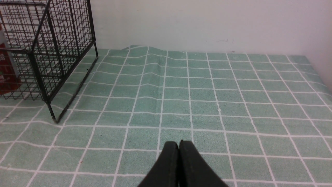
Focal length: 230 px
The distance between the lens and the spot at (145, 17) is 55 cm.
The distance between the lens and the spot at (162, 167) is 9 cm.
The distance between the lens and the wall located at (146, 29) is 57 cm.
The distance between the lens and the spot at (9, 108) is 39 cm.
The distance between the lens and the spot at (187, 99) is 43 cm.
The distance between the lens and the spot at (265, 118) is 40 cm.
